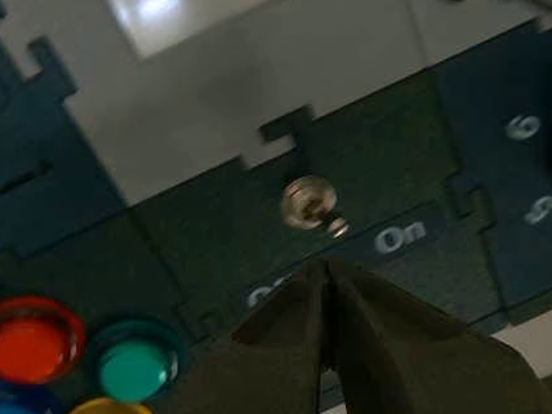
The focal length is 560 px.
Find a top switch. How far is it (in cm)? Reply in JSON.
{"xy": [311, 204], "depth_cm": 17.8}
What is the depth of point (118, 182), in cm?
16.7
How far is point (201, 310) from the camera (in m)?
0.19
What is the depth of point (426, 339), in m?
0.09
